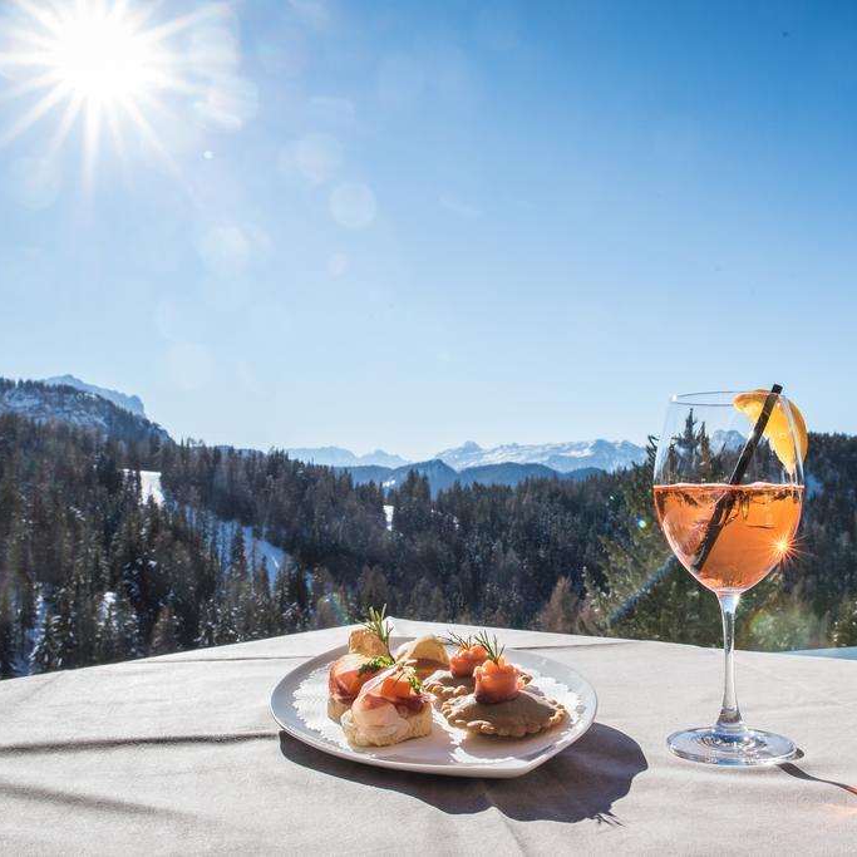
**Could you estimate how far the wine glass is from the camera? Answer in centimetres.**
58.2 centimetres

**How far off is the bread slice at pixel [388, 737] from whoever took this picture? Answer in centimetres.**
50.0 centimetres

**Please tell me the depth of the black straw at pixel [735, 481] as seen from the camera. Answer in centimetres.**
57.7 centimetres

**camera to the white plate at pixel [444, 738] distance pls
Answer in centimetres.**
51.9 centimetres

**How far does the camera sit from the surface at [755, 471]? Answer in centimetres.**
57.0 centimetres

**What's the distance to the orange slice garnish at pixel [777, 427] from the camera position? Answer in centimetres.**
57.7 centimetres

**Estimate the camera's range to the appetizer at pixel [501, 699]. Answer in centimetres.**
53.0 centimetres

